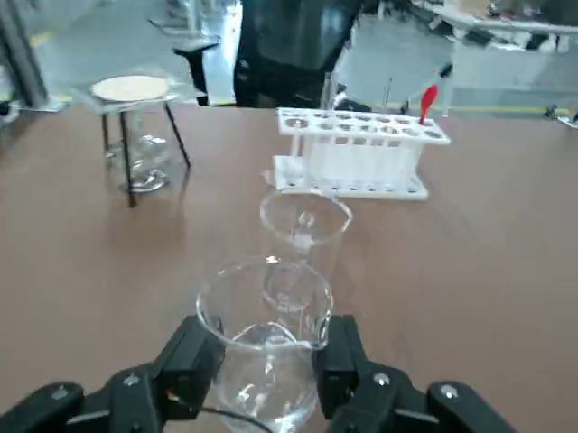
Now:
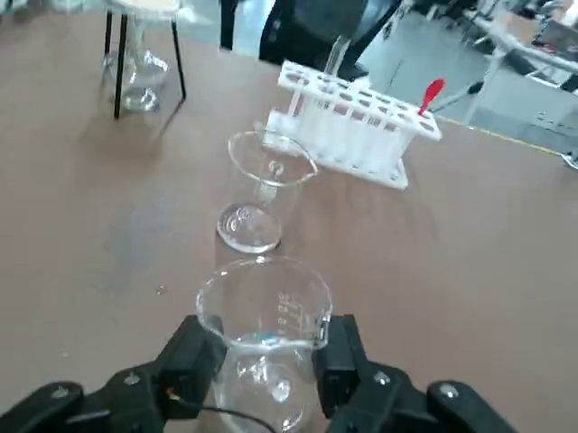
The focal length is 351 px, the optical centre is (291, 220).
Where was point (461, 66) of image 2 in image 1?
[424, 52]
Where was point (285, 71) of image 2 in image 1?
[283, 118]
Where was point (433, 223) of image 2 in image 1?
[464, 225]
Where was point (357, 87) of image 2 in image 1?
[354, 114]
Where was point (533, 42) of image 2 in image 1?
[489, 15]
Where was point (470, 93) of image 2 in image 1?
[442, 76]
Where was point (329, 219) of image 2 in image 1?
[365, 251]
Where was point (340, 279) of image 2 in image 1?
[397, 311]
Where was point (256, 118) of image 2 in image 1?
[262, 167]
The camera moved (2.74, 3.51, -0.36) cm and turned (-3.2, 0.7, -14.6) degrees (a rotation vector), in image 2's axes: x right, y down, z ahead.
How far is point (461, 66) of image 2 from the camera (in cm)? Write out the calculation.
Match in image 1: (424, 52)
Lens distortion: small
With the camera's turn undone = (424, 52) rotated by (3.2, -0.7, 14.6) degrees = (464, 68)
Shift in x = 464 - 461 = 3 px, too small to triangulate
Depth: about 419.1 cm
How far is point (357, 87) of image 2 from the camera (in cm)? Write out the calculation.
Match in image 1: (354, 114)
Lens distortion: small
With the camera's turn undone = (354, 114) rotated by (3.2, -0.7, 14.6) degrees = (378, 112)
Shift in y = 112 - 87 = 25 px
Pixels from centre = 112 - 220 = -108 px
Depth = (focal length * move down - pixels from centre * move ahead) / shift = (351 * 3.51 - (-108) * (-0.36)) / 25 = (1232.01 - 38.88) / 25 = 1193.13 / 25 = 47.7 cm
